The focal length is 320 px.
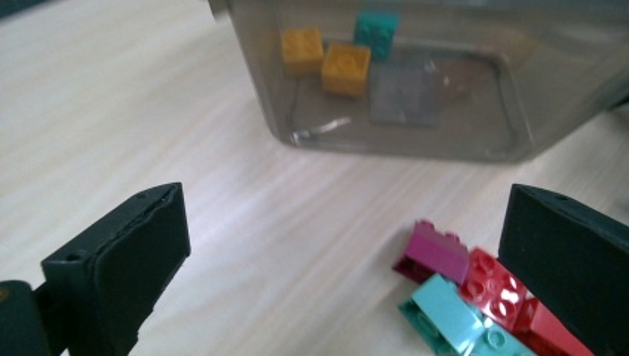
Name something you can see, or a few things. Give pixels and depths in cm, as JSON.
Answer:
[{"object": "bin", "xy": [386, 89], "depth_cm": 16.7}]

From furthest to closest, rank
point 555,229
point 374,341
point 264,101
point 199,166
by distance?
point 199,166, point 264,101, point 374,341, point 555,229

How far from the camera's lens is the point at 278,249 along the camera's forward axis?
0.198m

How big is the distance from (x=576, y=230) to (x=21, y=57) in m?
0.403

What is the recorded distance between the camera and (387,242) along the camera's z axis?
201mm

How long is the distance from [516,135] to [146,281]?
208mm

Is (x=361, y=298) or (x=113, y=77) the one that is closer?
(x=361, y=298)

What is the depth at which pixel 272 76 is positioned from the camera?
16.8 centimetres

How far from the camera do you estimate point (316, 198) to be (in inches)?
8.50

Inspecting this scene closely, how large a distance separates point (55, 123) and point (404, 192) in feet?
0.880

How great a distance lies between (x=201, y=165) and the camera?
0.750 ft

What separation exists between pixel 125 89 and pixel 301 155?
6.36 inches

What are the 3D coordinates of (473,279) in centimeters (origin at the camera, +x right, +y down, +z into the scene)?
(8.3, 5.3, 16.7)

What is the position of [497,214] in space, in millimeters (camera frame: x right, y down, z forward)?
(120, 24, 210)

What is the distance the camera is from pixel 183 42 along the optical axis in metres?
0.295

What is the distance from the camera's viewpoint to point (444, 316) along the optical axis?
0.493 ft

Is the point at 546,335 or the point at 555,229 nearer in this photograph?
the point at 555,229

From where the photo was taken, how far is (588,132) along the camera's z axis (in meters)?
0.244
